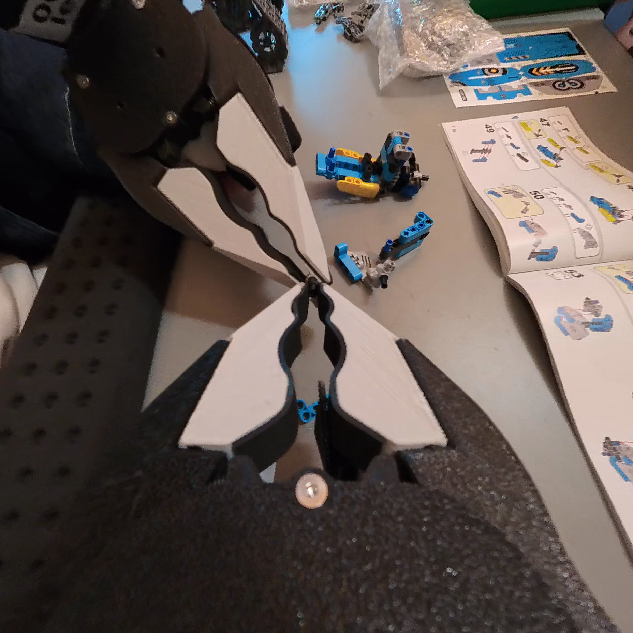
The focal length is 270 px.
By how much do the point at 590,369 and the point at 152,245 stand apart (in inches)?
13.07

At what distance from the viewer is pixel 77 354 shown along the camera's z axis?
0.625 feet

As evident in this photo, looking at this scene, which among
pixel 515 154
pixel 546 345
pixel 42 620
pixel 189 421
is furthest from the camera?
pixel 515 154

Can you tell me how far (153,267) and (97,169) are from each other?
99 mm

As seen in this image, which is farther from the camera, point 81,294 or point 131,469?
point 81,294

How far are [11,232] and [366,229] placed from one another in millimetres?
344

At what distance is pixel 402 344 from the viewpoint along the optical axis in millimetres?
94

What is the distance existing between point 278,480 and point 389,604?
0.495 feet

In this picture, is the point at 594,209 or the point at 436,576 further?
the point at 594,209

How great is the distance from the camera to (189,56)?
0.123 meters

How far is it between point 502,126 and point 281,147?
273mm

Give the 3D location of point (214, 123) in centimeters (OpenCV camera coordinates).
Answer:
(-5.6, -10.5, 14.8)

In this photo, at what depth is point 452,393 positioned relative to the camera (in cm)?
7.6

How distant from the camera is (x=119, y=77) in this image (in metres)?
0.127

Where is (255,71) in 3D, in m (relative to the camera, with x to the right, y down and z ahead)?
(-0.028, -0.113, 0.126)

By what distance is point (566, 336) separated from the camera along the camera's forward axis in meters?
0.186

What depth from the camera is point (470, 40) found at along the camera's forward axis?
0.280 m

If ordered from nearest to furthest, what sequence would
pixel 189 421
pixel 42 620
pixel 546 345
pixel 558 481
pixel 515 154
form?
pixel 42 620
pixel 189 421
pixel 558 481
pixel 546 345
pixel 515 154

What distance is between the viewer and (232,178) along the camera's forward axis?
184mm

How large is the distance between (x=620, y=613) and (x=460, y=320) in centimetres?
16.9

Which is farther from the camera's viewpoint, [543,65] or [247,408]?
[543,65]

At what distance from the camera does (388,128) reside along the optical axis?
0.960ft

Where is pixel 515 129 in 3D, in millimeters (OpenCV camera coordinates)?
(199, -187, 275)
